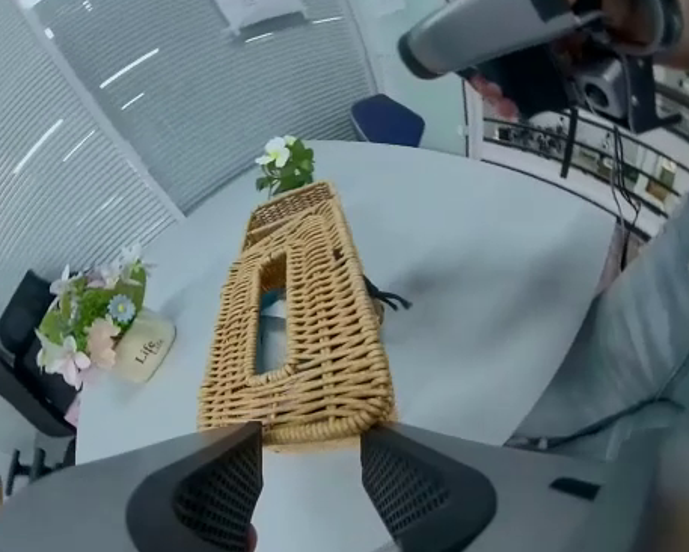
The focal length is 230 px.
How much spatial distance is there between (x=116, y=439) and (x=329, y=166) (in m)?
0.73

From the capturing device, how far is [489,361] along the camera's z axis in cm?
18.1

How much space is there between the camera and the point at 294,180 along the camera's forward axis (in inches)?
14.11

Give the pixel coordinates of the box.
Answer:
[294,331]

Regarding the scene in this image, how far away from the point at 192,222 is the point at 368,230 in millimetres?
648

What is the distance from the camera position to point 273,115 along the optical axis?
0.80 meters

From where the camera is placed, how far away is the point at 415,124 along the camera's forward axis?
970 mm

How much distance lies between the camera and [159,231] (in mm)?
709

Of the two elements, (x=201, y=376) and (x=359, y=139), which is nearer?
(x=201, y=376)

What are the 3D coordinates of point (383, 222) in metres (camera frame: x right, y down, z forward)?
(0.060, -0.083, 0.354)

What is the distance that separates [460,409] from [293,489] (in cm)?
16.1

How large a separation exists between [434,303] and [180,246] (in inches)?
26.67

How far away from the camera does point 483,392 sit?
0.540 ft

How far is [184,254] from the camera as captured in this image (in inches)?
20.57

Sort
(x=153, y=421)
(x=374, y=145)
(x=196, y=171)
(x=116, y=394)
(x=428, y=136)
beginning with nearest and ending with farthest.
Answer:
1. (x=153, y=421)
2. (x=116, y=394)
3. (x=374, y=145)
4. (x=196, y=171)
5. (x=428, y=136)

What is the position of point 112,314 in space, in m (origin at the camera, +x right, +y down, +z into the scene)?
(-0.291, 0.037, 0.199)

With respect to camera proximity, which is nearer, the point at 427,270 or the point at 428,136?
the point at 427,270

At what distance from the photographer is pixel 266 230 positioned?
0.28 meters
